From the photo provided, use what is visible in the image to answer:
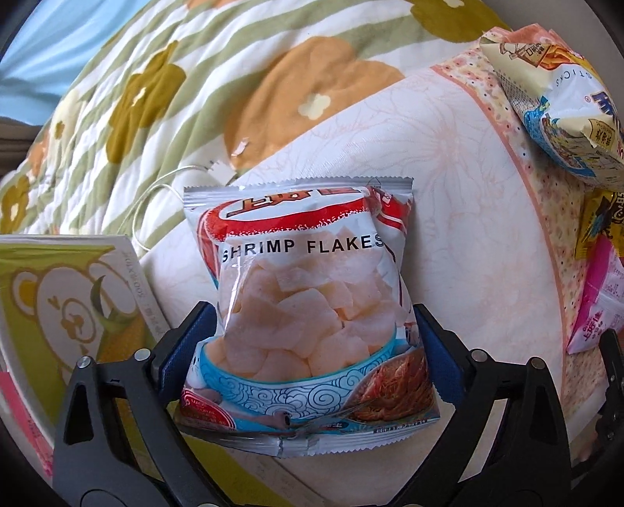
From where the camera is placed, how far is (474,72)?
11.5cm

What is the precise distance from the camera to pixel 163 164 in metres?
0.326

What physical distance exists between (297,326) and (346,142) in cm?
10.3

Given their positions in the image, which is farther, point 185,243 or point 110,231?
point 110,231

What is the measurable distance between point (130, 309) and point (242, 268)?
98 millimetres

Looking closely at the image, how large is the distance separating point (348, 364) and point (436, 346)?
0.039m

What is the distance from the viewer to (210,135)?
0.311 m

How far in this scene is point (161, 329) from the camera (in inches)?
4.87

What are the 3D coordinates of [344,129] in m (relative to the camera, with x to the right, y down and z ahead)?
(0.019, -0.065, 0.131)

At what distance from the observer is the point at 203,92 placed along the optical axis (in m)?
0.309

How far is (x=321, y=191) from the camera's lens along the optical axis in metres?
0.086

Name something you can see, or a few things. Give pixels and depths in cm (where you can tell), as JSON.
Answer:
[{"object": "white cushion", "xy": [468, 234], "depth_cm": 11.3}, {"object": "flowered quilt", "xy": [156, 98], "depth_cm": 33.2}, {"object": "white cable", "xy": [222, 171]}]

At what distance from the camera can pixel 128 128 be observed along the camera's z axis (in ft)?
1.135

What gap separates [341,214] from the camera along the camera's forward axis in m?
0.080

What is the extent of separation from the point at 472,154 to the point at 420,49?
326mm

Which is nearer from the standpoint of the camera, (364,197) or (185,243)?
(364,197)

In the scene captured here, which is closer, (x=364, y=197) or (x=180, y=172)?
(x=364, y=197)

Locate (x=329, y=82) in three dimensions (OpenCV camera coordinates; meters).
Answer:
(0.026, -0.236, 0.305)
